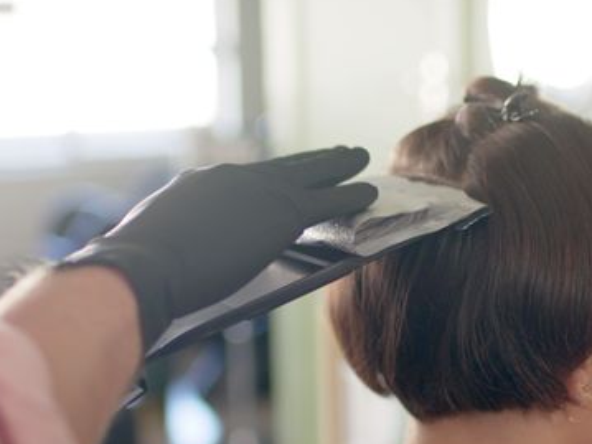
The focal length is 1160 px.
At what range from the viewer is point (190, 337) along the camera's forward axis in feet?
2.79

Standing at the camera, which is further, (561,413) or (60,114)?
(60,114)

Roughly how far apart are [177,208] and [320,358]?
242cm

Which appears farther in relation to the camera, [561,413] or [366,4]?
[366,4]

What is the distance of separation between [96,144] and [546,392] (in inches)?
157

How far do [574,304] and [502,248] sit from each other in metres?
0.08

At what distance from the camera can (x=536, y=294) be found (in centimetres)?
96

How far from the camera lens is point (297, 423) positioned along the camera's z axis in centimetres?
362

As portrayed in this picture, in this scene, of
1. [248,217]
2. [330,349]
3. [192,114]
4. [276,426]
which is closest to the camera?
[248,217]

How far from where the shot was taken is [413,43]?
3.29 meters

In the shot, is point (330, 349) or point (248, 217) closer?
point (248, 217)

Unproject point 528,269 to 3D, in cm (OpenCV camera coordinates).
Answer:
(19, 4, 95)

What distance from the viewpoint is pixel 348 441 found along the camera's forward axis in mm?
3237

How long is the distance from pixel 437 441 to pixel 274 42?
8.29 ft

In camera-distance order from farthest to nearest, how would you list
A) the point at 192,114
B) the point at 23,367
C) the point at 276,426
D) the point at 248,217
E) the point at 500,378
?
the point at 192,114 > the point at 276,426 > the point at 500,378 > the point at 248,217 > the point at 23,367

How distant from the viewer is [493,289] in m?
0.97

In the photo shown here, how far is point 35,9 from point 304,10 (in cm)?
160

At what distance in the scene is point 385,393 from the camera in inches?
45.7

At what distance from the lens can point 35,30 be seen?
14.9 ft

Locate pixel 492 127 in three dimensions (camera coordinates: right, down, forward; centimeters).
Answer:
(17, -8, 102)

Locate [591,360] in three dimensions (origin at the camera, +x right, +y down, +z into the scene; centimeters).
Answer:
(26, 12, 102)

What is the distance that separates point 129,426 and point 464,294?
1371mm

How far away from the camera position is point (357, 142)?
3.21m
